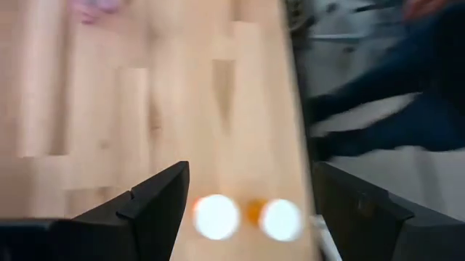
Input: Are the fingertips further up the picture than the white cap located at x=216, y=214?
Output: yes
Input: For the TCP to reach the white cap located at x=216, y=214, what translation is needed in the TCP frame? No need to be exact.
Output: left: 3 centimeters, down: 12 centimeters and forward: 12 centimeters
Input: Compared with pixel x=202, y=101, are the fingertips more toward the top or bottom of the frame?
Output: bottom
